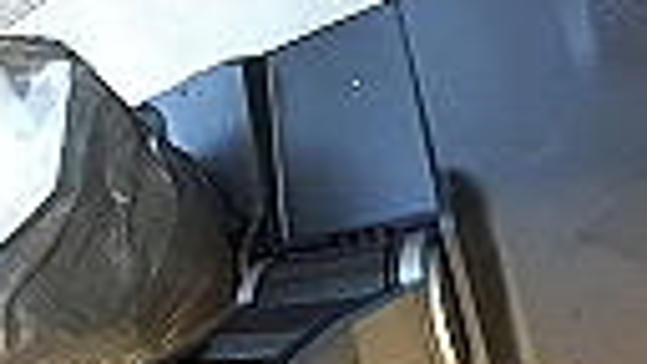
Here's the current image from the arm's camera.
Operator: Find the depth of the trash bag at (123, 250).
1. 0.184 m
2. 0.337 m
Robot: 2. 0.337 m
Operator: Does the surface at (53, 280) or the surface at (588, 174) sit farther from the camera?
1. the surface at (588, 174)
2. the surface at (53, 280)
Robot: 1. the surface at (588, 174)
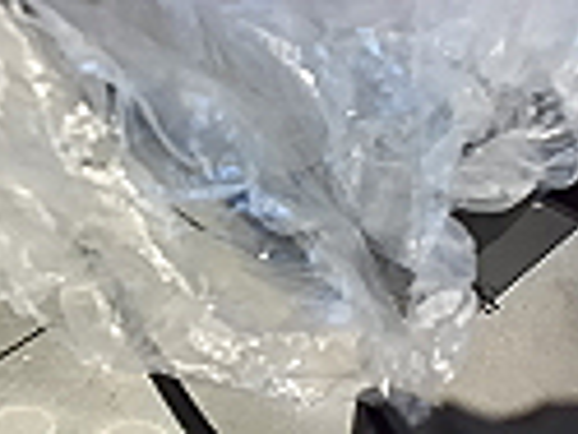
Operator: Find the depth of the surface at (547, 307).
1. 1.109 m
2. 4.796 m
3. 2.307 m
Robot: 1. 1.109 m
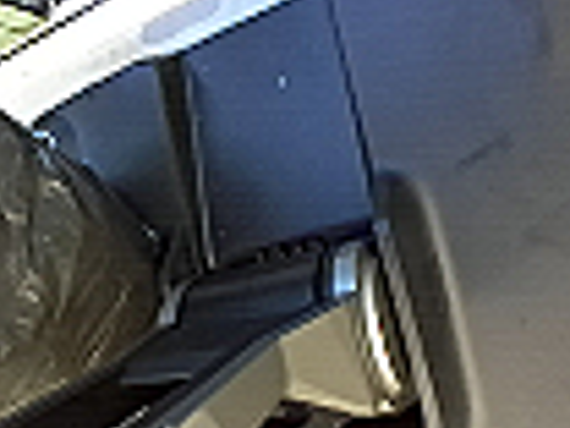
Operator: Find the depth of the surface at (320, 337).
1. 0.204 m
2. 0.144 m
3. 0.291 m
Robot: 3. 0.291 m
